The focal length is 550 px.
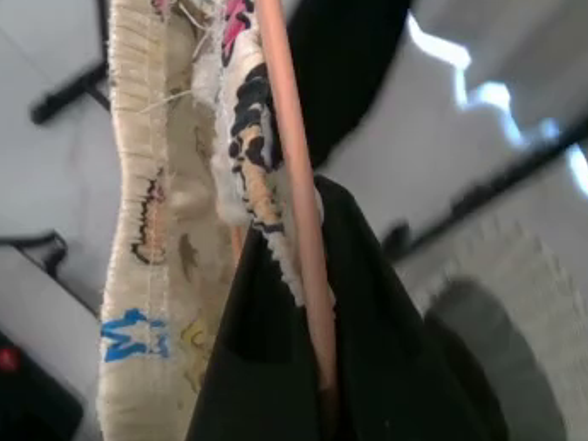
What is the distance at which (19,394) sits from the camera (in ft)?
2.472

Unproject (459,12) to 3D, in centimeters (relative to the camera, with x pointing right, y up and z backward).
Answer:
(40.3, 51.0, -135.8)

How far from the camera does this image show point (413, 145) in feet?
4.373

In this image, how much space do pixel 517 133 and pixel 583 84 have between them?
7.77 inches

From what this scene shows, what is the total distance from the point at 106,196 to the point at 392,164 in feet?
2.135

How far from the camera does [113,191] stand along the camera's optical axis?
1119mm

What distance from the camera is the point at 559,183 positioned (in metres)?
1.400

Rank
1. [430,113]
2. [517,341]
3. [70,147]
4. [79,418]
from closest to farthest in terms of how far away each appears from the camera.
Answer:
[79,418]
[517,341]
[70,147]
[430,113]

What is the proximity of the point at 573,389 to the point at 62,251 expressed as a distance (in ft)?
2.698

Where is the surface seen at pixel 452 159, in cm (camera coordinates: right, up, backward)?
(38.1, 15.0, -135.8)

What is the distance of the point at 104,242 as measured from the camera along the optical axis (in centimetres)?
108.1

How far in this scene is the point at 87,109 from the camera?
3.808 feet

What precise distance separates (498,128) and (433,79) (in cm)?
20.9

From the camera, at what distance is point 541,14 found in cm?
123.4

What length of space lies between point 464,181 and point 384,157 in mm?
210

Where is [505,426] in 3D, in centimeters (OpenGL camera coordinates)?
(37.1, -36.4, -100.3)

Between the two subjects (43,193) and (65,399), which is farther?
(43,193)

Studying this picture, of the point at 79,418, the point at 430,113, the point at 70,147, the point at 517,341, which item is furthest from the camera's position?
the point at 430,113

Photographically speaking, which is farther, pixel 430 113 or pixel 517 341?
pixel 430 113

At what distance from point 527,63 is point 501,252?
2.214ft

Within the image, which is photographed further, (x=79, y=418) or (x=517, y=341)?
(x=517, y=341)

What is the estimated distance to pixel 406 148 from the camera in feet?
4.344

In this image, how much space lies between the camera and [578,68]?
126.7cm
